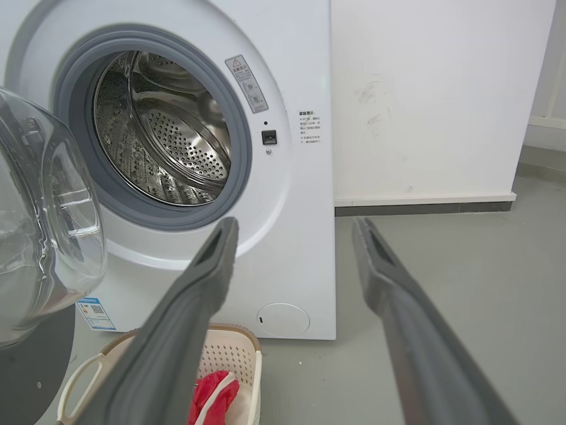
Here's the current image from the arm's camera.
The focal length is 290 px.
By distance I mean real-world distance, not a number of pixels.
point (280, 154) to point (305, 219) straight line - 12 cm.
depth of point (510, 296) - 73 cm.
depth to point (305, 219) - 50 cm.
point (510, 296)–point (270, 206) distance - 69 cm.
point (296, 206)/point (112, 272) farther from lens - Point (112, 272).
